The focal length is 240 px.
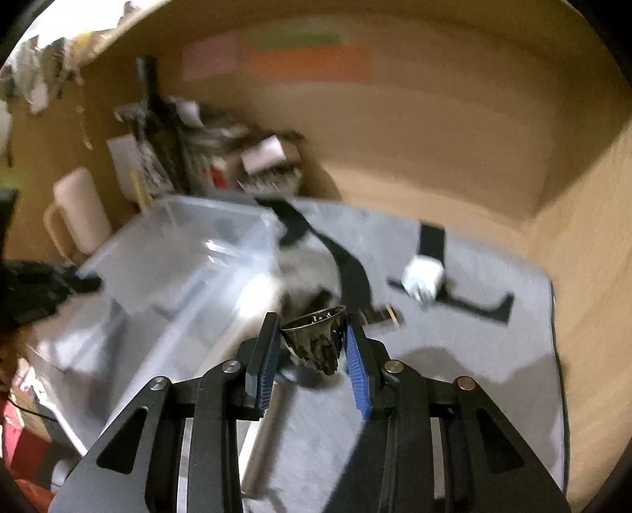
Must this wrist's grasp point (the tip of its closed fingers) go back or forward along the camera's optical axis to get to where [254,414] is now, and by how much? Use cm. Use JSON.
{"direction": "back", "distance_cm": 6.4}

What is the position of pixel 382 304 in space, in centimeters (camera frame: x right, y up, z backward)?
(7.5, -4.4, -24.2)

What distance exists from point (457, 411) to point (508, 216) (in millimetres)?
419

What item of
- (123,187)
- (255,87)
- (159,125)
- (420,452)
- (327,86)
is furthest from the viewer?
(123,187)

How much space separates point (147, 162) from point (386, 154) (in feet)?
1.231

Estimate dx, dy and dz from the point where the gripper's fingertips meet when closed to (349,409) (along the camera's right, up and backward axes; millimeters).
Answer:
(30, -79, -34)

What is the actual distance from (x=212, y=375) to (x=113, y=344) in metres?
0.227

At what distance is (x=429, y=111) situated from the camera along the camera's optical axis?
0.926 ft

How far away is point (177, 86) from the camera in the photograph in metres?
0.380

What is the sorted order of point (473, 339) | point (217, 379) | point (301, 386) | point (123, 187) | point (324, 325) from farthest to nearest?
point (123, 187)
point (473, 339)
point (301, 386)
point (324, 325)
point (217, 379)

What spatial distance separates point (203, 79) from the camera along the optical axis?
1.172 feet

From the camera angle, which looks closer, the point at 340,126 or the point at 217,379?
the point at 217,379

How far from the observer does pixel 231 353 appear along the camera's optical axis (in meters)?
0.192

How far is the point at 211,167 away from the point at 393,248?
31.1 centimetres

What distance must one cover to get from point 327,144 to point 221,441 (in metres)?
0.418

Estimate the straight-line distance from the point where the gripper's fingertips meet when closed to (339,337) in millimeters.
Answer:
24

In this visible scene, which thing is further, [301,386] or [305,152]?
[305,152]

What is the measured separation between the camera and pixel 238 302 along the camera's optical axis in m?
0.244

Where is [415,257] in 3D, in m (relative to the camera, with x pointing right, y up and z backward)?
(0.136, 0.005, -0.292)

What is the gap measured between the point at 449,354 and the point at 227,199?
1.228ft

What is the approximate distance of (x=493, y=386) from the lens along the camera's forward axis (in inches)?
6.23

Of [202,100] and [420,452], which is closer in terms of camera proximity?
[420,452]

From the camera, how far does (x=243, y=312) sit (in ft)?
0.766

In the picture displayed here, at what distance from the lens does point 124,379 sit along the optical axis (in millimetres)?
165

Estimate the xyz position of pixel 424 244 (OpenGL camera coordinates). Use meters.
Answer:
(0.159, 0.024, -0.310)

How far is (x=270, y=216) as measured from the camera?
0.779 feet

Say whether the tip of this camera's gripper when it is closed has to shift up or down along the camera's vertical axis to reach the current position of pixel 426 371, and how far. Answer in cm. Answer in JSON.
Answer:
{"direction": "down", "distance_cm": 6.1}
